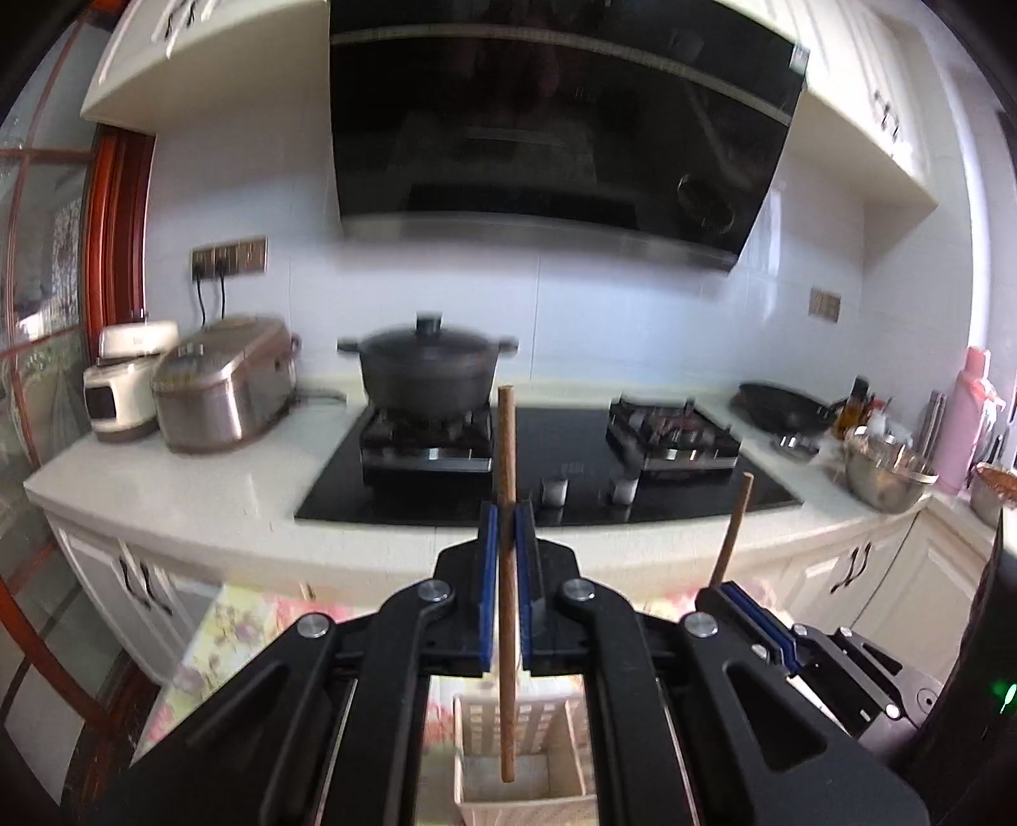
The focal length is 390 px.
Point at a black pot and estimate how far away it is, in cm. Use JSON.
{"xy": [425, 371], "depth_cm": 54.9}
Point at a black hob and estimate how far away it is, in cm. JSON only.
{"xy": [566, 443], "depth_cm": 72.2}
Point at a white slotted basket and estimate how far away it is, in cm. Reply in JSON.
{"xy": [548, 735], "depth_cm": 23.8}
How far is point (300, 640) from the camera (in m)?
0.061
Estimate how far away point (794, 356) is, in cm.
100.0
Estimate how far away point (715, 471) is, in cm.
64.1
